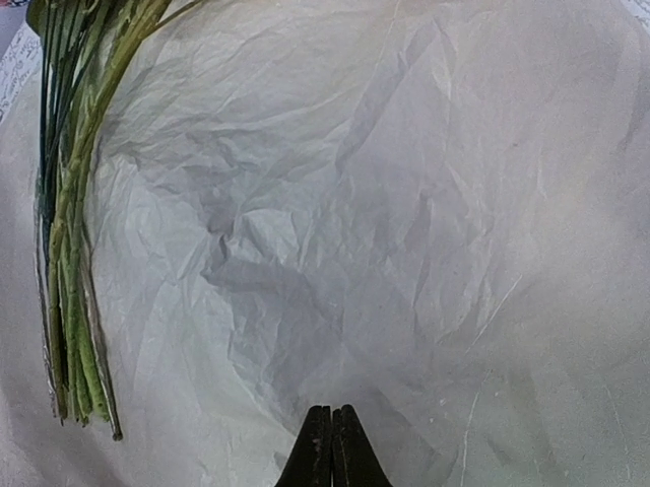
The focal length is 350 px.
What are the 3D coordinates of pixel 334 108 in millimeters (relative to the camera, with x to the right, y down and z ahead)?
(3, -50, 123)

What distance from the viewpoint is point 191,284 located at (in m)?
0.12

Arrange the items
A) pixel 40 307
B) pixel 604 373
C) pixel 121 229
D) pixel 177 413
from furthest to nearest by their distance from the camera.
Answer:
pixel 40 307
pixel 121 229
pixel 177 413
pixel 604 373

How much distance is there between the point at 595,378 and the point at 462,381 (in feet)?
0.17

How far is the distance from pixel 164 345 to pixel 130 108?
0.425 feet

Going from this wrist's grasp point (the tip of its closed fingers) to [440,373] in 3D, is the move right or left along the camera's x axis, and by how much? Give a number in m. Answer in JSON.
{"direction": "right", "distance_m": 0.035}

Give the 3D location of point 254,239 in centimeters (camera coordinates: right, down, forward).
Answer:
(-2.5, -0.1, 11.9)

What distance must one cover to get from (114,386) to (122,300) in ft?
0.17

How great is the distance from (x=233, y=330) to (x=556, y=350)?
0.11m

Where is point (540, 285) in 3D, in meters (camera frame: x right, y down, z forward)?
(0.070, 0.014, 0.098)

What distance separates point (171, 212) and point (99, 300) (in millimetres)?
73

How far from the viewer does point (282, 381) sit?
104mm

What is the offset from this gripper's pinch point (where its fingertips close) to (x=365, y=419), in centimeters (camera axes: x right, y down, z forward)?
(1.1, 0.4, 0.6)

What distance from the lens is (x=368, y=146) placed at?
118mm

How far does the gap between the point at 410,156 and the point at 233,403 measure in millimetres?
106

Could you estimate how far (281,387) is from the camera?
0.341ft

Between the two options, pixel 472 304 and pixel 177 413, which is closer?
pixel 472 304

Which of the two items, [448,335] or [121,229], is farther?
[121,229]

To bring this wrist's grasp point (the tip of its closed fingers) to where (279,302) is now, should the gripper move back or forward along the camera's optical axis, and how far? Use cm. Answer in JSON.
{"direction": "forward", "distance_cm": 1.8}

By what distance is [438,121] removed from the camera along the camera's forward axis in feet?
0.37

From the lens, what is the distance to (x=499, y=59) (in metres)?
0.11

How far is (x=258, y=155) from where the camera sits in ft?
0.42

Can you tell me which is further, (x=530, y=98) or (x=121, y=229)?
(x=121, y=229)

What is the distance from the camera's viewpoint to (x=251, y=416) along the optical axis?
0.11m

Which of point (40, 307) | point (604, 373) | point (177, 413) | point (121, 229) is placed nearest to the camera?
point (604, 373)

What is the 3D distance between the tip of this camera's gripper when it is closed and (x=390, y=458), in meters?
0.03

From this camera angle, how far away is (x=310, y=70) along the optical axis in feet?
0.42
